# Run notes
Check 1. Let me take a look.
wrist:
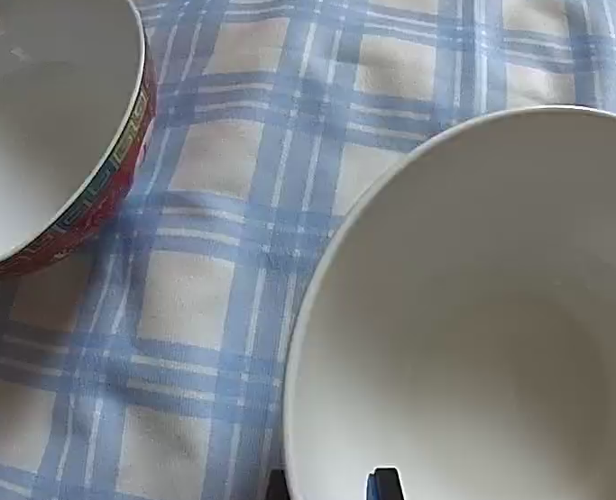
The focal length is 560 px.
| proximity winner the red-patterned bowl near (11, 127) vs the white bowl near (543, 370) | the white bowl |
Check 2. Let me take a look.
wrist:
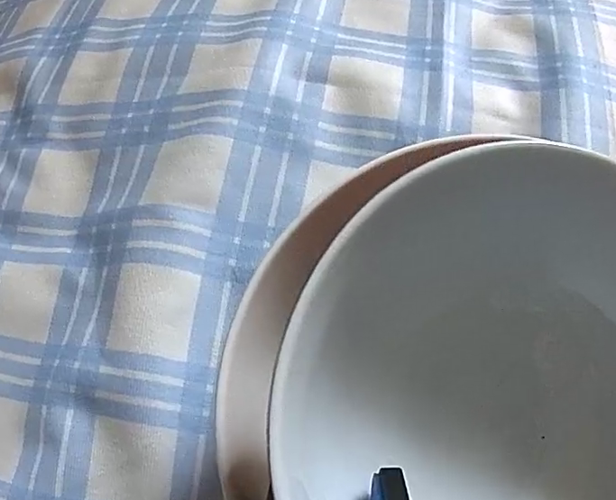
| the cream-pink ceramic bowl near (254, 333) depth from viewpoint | 12.2 centimetres |
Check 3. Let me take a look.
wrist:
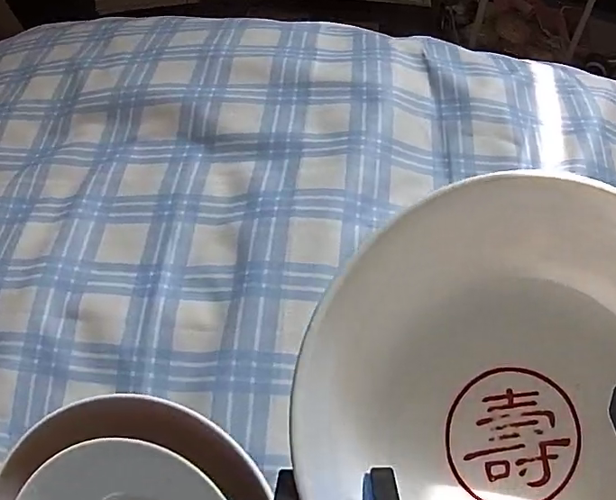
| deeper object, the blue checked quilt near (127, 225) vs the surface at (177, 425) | the blue checked quilt near (127, 225) |
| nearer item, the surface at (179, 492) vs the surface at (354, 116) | the surface at (179, 492) |
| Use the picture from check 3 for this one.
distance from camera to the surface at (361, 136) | 35.3 centimetres |
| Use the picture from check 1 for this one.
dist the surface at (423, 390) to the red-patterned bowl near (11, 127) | 17.5 centimetres |
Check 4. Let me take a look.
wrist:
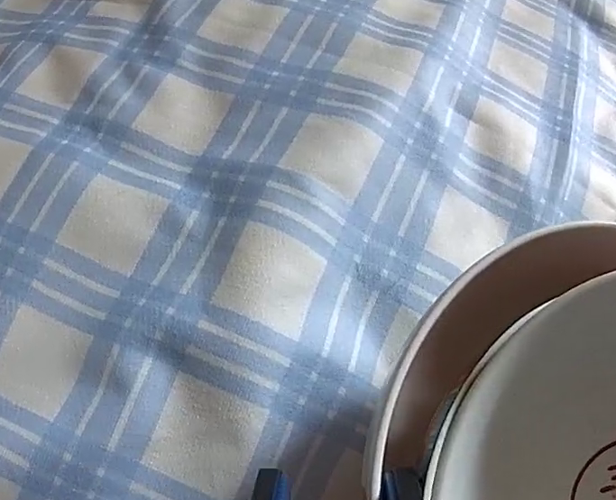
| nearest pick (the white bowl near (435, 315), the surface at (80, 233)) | the white bowl near (435, 315) |
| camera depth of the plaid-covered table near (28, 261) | 16.4 centimetres |
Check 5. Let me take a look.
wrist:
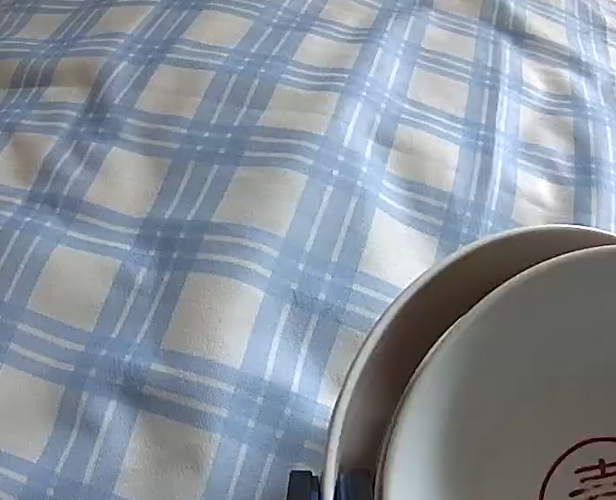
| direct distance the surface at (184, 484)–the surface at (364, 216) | 12.0 centimetres |
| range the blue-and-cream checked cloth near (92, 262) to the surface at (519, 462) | 16.0 centimetres |
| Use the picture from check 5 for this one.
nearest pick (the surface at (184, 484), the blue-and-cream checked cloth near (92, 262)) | the surface at (184, 484) |
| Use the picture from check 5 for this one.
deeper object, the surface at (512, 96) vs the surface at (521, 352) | the surface at (512, 96) |
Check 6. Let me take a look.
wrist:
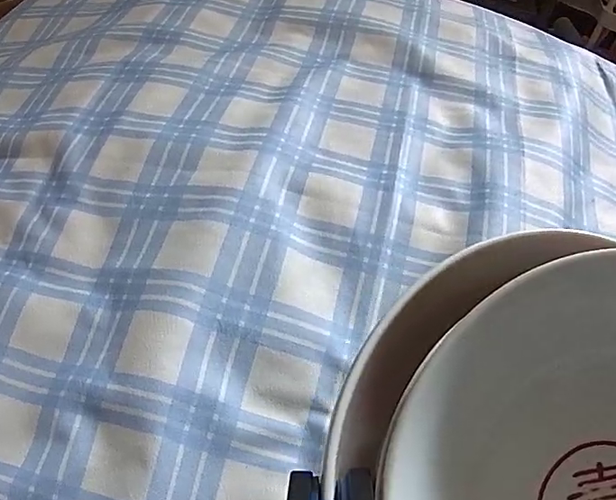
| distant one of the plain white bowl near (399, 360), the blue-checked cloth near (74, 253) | the blue-checked cloth |
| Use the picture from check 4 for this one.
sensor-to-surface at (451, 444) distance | 10.8 centimetres |
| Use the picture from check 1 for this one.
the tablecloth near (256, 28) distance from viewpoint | 21.1 centimetres |
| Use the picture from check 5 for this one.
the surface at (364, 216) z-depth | 21.8 centimetres |
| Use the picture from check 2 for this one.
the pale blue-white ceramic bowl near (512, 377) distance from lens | 12.7 centimetres |
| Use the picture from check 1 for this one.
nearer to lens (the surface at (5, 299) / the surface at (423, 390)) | the surface at (423, 390) |
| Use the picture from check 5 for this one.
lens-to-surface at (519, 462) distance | 12.7 centimetres |
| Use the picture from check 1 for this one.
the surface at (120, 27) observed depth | 16.5 centimetres |
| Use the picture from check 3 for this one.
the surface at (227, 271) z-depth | 30.6 centimetres |
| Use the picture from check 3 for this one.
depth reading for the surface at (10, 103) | 39.6 centimetres |
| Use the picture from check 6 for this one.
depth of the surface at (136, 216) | 26.8 centimetres |
